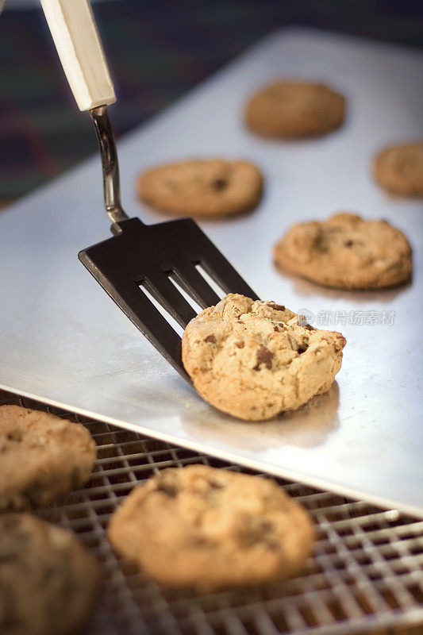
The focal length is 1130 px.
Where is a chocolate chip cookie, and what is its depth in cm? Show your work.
Location: (211, 529)
Endpoints: (109, 522), (313, 536)
Apparent span = √((313 - 109)² + (536 - 522)²) = 204 px
Physical span ≈ 7.6 cm
Distance from the camera = focal length × physical span / apparent span = 1130 × 7.6 / 204 = 42.1 cm
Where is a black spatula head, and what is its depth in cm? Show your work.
Location: (155, 274)
Endpoints: (88, 247), (256, 298)
Apparent span = √((256 - 88)² + (298 - 247)²) = 176 px
Physical span ≈ 8.1 cm
Distance from the camera = focal length × physical span / apparent span = 1130 × 8.1 / 176 = 52.0 cm
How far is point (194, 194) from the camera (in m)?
0.668
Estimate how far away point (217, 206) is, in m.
0.662
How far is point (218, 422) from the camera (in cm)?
48.6
